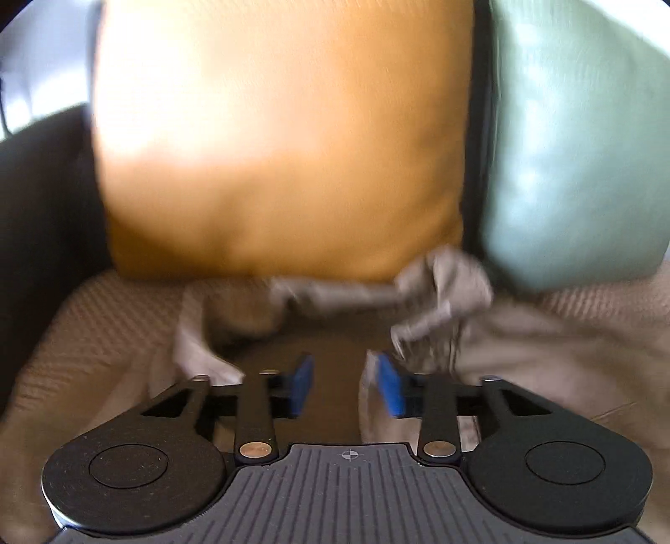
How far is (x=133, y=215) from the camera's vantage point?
0.824ft

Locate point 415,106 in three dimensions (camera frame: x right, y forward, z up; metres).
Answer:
(0.050, 0.200, 0.135)

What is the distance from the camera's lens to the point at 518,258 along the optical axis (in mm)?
292

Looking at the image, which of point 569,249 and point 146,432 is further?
point 569,249

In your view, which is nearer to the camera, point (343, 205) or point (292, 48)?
point (292, 48)

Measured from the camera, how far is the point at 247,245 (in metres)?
0.26

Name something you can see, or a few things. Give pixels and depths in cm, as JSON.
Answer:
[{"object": "pale green cushion", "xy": [586, 146], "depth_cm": 20.1}, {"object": "orange cushion", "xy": [276, 146], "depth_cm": 21.3}, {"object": "woven throw", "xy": [84, 327], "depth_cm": 21.4}]

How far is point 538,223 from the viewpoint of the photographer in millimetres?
262

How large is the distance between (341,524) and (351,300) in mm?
201

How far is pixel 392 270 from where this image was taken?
263 mm

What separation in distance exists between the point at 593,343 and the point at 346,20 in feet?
1.07

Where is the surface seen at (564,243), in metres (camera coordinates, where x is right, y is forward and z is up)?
(0.213, 0.251, 0.043)

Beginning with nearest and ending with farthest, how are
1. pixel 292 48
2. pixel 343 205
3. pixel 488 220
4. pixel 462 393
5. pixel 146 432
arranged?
pixel 146 432 < pixel 462 393 < pixel 292 48 < pixel 343 205 < pixel 488 220

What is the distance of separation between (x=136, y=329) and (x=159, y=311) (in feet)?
0.09

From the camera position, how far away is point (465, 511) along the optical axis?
42 mm

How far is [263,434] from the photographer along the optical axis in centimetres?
6.6

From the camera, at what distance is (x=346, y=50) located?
168 millimetres

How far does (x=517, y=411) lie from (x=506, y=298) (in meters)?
0.22
